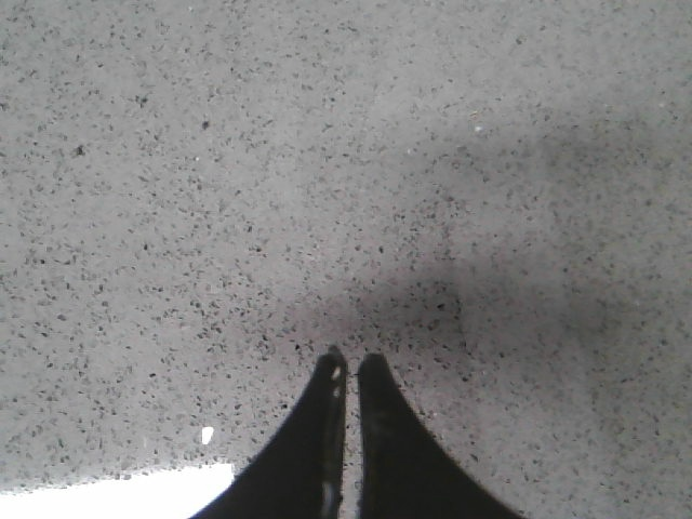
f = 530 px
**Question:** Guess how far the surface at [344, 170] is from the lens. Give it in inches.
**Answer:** 10.6

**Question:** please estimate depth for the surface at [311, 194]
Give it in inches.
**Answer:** 10.4

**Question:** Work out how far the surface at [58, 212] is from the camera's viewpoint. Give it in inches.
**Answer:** 9.9

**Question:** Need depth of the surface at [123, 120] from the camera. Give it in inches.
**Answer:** 10.4

